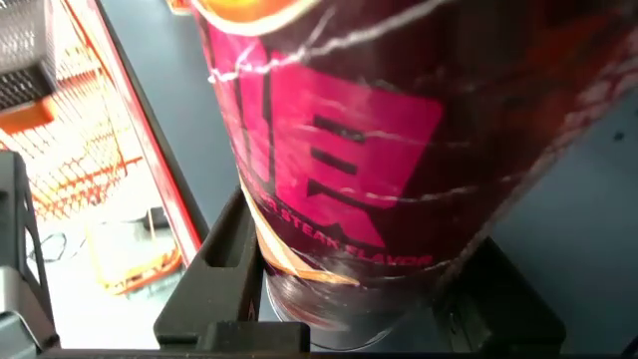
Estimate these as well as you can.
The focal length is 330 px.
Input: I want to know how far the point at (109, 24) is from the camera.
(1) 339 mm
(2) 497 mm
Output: 2
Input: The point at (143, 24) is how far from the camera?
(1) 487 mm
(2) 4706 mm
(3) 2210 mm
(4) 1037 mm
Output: 1
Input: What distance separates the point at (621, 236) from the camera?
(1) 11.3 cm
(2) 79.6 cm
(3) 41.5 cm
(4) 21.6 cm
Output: 4
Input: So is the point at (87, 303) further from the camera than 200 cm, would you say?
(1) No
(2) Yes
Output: 1
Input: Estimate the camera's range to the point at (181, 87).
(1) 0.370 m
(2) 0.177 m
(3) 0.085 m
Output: 1
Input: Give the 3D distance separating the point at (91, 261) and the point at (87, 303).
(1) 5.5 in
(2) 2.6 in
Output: 1
